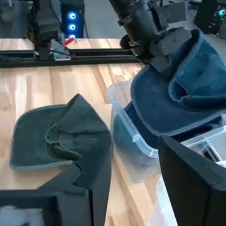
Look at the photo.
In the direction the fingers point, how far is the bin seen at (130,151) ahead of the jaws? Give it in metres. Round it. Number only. 0.31
